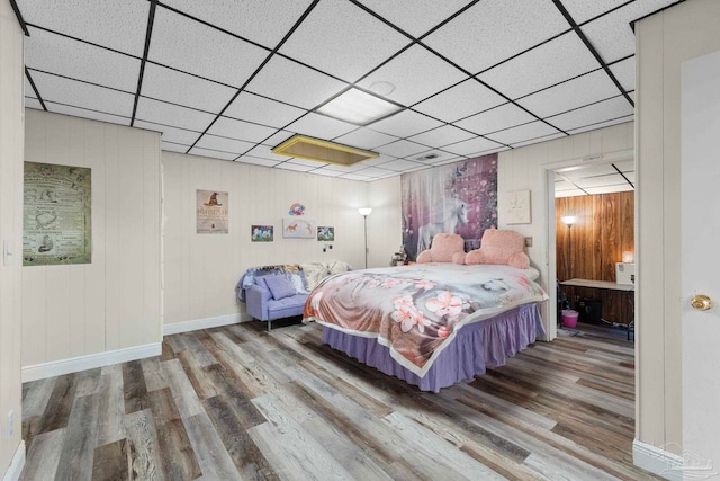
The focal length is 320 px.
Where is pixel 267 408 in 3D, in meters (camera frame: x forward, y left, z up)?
(2.44, 0.71, -1.28)

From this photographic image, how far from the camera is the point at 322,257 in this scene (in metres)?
5.96

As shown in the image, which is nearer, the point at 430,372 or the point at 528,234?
the point at 430,372

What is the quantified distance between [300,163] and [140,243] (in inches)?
96.9

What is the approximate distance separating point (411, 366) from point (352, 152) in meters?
2.95

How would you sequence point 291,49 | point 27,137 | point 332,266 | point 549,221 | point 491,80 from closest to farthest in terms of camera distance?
point 291,49
point 491,80
point 27,137
point 549,221
point 332,266

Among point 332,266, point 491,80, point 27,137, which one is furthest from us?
point 332,266

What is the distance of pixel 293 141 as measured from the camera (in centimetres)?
387

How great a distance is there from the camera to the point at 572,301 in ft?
17.9

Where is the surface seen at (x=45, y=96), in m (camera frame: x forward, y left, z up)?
(2.76, 2.72, 1.25)

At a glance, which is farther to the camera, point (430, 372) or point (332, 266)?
point (332, 266)

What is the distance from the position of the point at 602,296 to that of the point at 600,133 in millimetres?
2883

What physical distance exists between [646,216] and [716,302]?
0.52 meters

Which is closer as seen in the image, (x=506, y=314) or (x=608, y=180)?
(x=506, y=314)

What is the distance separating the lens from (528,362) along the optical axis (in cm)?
334

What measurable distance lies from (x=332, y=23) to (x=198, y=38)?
33.4 inches

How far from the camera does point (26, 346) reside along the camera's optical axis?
2.99 m

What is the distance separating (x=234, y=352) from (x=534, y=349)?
3492mm

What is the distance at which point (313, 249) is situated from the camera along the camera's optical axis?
5855mm

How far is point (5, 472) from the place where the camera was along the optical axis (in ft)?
5.16

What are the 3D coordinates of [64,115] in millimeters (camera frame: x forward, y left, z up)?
(3170, 2939, 1243)

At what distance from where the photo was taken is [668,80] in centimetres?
171

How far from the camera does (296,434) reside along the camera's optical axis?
83.3 inches
